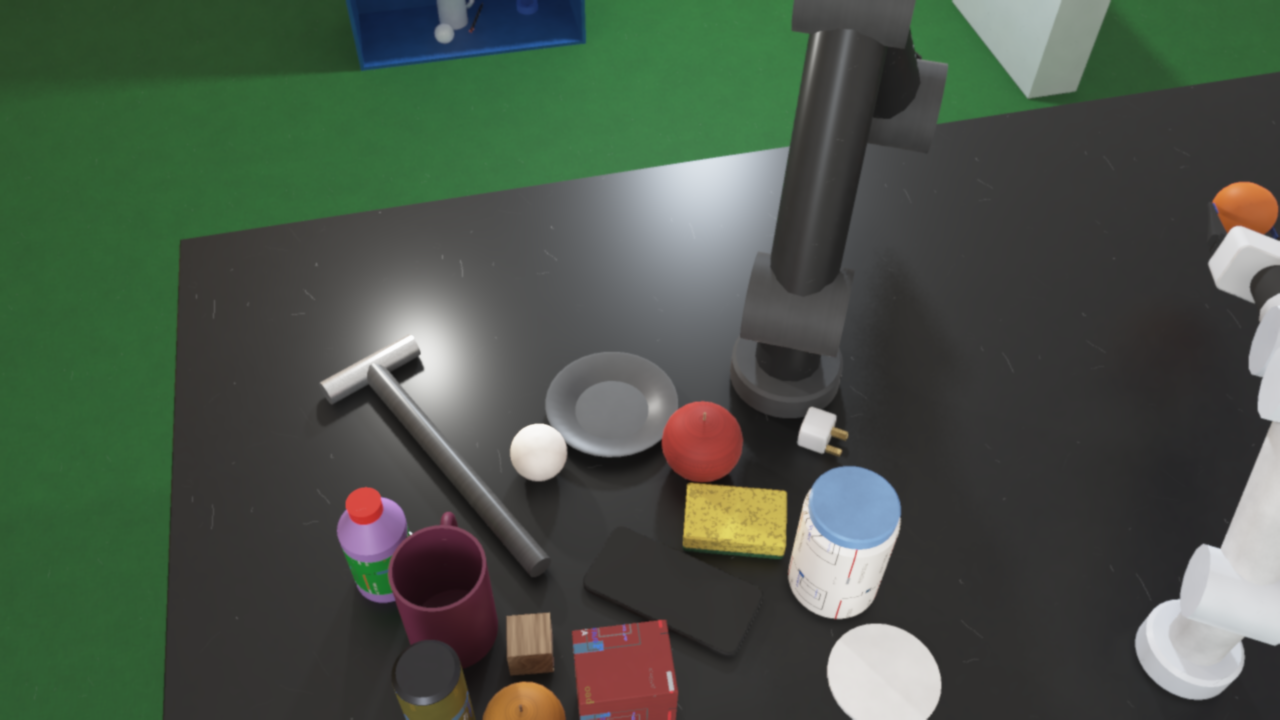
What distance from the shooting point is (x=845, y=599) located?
3.199 ft

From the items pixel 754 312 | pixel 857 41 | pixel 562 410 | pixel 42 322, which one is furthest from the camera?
pixel 42 322

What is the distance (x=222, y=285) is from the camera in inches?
50.25

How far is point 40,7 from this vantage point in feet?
9.036

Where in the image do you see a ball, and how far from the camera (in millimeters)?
[538, 452], 1064 millimeters

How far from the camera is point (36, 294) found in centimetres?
211.4

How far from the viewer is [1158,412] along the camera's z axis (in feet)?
3.838

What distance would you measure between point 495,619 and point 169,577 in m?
0.321

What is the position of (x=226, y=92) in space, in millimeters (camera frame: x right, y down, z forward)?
(-967, -625, 2535)

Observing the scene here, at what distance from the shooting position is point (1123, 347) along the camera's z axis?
122.9 cm

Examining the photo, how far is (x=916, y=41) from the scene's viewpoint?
269.8 centimetres

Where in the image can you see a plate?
[611, 404]

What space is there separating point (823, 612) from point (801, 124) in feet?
1.470

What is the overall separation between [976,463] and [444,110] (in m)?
1.731

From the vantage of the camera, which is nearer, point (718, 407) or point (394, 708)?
point (394, 708)

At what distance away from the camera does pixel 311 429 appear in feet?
3.751

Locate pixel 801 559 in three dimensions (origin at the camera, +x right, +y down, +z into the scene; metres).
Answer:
(0.145, 0.179, 0.973)

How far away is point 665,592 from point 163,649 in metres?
1.000

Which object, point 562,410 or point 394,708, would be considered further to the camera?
point 562,410
